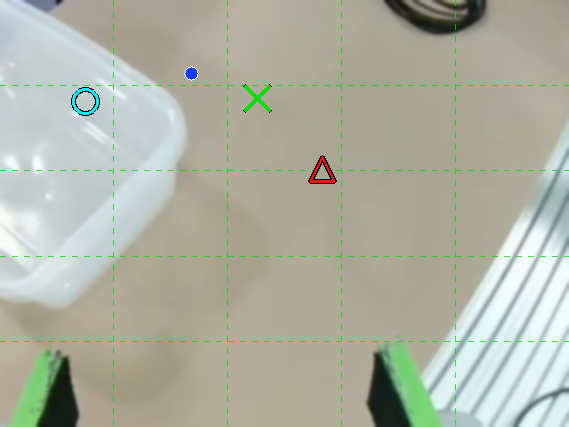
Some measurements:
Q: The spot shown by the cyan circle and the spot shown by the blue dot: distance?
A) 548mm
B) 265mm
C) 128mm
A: C)
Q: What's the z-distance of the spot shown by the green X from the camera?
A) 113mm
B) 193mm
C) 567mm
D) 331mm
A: C)
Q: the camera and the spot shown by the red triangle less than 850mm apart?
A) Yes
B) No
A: A)
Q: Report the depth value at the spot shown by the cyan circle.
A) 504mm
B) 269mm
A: A)
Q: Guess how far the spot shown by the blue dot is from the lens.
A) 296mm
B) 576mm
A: B)
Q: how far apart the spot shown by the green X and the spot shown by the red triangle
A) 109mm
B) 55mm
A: A)
